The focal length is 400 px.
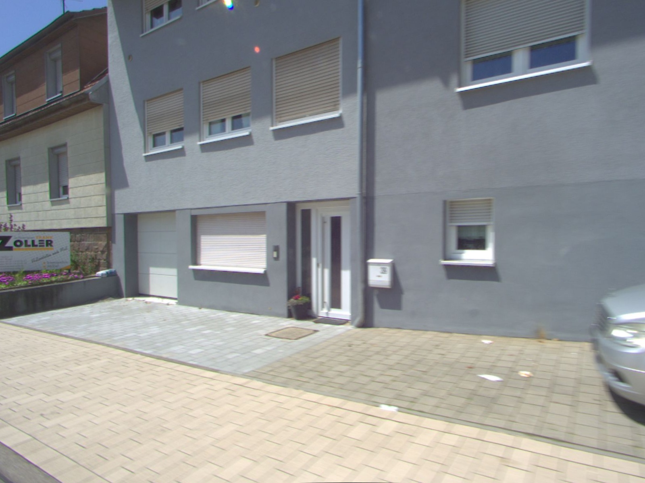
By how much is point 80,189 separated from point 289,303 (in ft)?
26.8

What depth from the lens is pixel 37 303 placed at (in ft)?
30.6

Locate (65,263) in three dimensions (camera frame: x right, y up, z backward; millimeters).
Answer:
(-6496, -553, -10489)

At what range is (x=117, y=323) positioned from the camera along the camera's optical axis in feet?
24.7

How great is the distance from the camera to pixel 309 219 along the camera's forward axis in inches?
309

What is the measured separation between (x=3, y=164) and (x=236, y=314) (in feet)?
41.1

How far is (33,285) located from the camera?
9.35 metres

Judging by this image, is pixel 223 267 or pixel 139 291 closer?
pixel 223 267

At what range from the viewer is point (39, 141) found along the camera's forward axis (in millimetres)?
13195

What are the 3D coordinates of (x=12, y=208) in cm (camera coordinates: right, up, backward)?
(-1078, 110, -1460)

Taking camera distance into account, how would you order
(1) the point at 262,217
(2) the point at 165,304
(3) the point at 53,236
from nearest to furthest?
(1) the point at 262,217 → (2) the point at 165,304 → (3) the point at 53,236

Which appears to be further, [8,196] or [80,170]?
[8,196]

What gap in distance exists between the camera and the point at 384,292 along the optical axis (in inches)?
242

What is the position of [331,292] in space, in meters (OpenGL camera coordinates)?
(0.18, -0.89, -7.14)

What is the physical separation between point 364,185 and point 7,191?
14.5 metres

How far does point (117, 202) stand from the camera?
35.5 feet

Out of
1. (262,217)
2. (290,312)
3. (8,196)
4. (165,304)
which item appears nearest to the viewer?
(290,312)

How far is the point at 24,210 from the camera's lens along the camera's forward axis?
14.0 m

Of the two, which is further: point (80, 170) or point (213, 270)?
point (80, 170)

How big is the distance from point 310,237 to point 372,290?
2.05 metres

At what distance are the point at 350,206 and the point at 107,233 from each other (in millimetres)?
7447

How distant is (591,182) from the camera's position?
4.53m

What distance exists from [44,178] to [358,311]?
11.8 m
